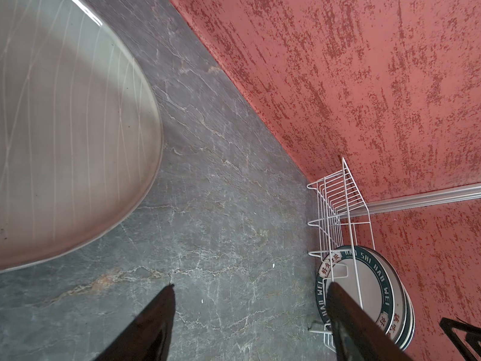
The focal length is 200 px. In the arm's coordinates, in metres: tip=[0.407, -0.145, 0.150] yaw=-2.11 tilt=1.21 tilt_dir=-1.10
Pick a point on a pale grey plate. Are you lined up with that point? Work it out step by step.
Pale grey plate: at (42, 140)
Where the gripper would land if it went straight down: (110, 292)
Gap right in the picture ~ -0.074 m
Gap up in the picture ~ 0.098 m
Picture right, in the arm's axes = (cos(yaw), sin(yaw)) = (cos(-2.11), sin(-2.11)) = (-0.513, -0.858)
Picture up, in the arm's axes = (-sin(yaw), cos(yaw)) = (0.858, -0.513)
Move = gap right * picture right + gap up * picture up = -0.074 * (-0.513, -0.858) + 0.098 * (0.858, -0.513) = (0.122, 0.013) m
Target = tip + move = (0.407, -0.145) + (0.122, 0.013) = (0.529, -0.132) m
Length of the move = sqrt(0.122**2 + 0.013**2) = 0.123 m
Lined up (within 0.02 m)? 0.123 >= 0.02, so no
